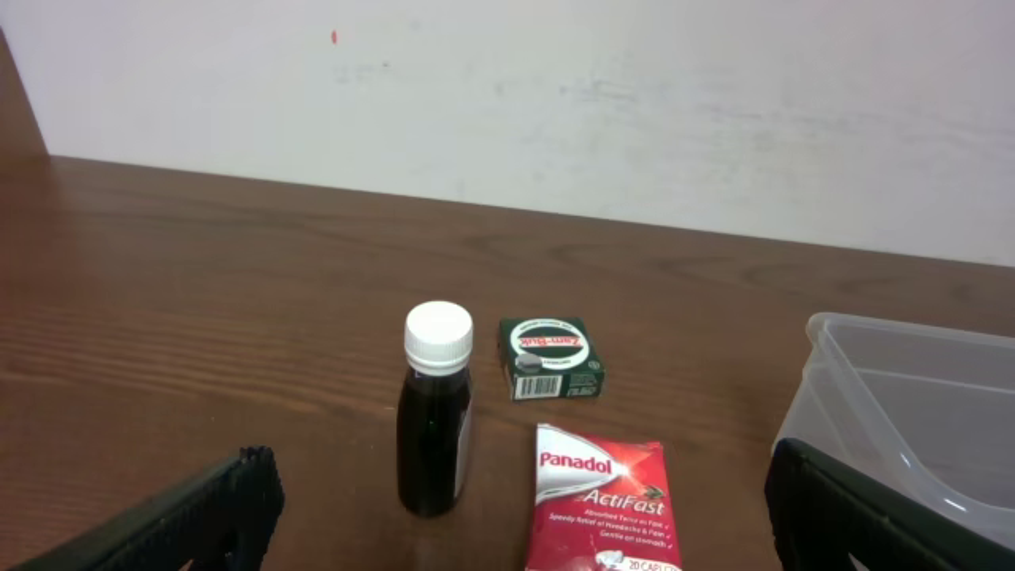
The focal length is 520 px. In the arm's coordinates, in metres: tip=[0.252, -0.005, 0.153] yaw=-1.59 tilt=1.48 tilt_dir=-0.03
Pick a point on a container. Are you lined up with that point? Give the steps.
Container: pixel (904, 403)
Where the gripper would land if it went straight down: below the image
Gap right in the image ≈ 0.259 m
Gap up in the image ≈ 0.166 m
Image right, in the arm's axes = (cos(yaw), sin(yaw)) = (cos(-1.59), sin(-1.59)) = (-0.019, -1.000)
Image up, in the arm's axes = (-sin(yaw), cos(yaw)) = (1.000, -0.019)
Move = gap right * image right + gap up * image up = 0.259 * (-0.019, -1.000) + 0.166 * (1.000, -0.019) = (0.161, -0.262) m
Goal = tip + move = (0.252, -0.005) + (0.161, -0.262) = (0.413, -0.267) m
Length of the move = sqrt(0.161^2 + (-0.262)^2) = 0.308 m
Lined up (within 0.02 m)? 0.308 >= 0.02, so no
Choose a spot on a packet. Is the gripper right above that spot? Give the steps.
Packet: pixel (605, 530)
Where the gripper would land if it went straight down: below the image
Gap right in the image ≈ 0.062 m
Gap up in the image ≈ 0.078 m
Image right, in the arm's axes = (cos(yaw), sin(yaw)) = (cos(-1.59), sin(-1.59)) = (-0.019, -1.000)
Image up, in the arm's axes = (-sin(yaw), cos(yaw)) = (1.000, -0.019)
Move = gap right * image right + gap up * image up = 0.062 * (-0.019, -1.000) + 0.078 * (1.000, -0.019) = (0.077, -0.063) m
Goal = tip + move = (0.252, -0.005) + (0.077, -0.063) = (0.329, -0.068) m
Length of the move = sqrt(0.077^2 + (-0.063)^2) = 0.099 m
Lined up (within 0.02 m)? 0.099 >= 0.02, so no
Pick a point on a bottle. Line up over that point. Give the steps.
Bottle: pixel (435, 403)
Where the gripper would land if it went straight down: below the image
Gap right in the image ≈ -0.022 m
Gap up in the image ≈ 0.105 m
Image right, in the arm's axes = (cos(yaw), sin(yaw)) = (cos(-1.59), sin(-1.59)) = (-0.019, -1.000)
Image up, in the arm's axes = (-sin(yaw), cos(yaw)) = (1.000, -0.019)
Move = gap right * image right + gap up * image up = -0.022 * (-0.019, -1.000) + 0.105 * (1.000, -0.019) = (0.105, 0.020) m
Goal = tip + move = (0.252, -0.005) + (0.105, 0.020) = (0.357, 0.015) m
Length of the move = sqrt(0.105^2 + 0.020^2) = 0.107 m
Lined up already (within 0.02 m)? 0.107 >= 0.02, so no
